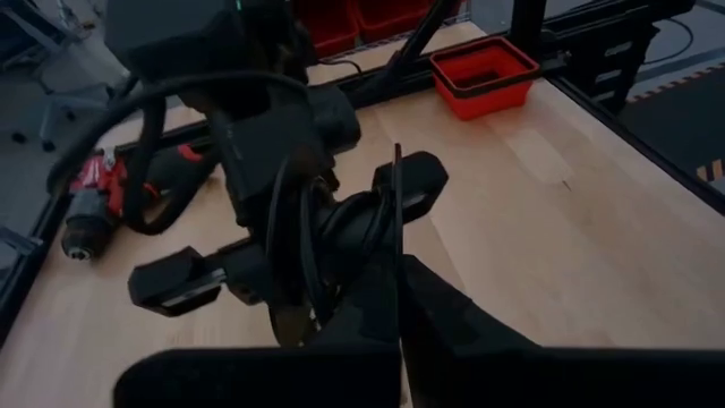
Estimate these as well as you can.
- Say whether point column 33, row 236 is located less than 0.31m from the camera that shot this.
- No.
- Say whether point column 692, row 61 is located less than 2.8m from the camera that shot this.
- Yes.
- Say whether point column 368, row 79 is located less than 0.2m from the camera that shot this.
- No.
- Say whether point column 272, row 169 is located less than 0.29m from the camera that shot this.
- Yes.
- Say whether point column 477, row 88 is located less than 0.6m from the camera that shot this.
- Yes.
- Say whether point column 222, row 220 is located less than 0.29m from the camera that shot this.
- No.
